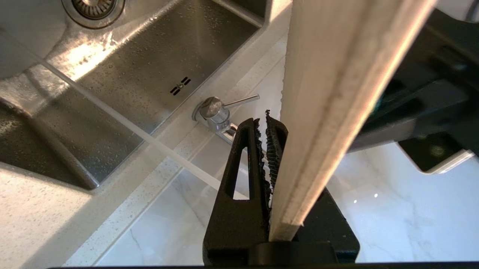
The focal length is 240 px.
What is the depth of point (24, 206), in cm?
28.9
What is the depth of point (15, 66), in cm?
38.9
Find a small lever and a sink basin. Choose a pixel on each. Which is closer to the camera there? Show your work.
Small lever: pixel (252, 98), depth ~ 43.7 cm
Sink basin: pixel (142, 61), depth ~ 50.9 cm
Depths: 43.7 < 50.9
Closer: small lever
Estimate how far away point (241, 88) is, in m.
0.61
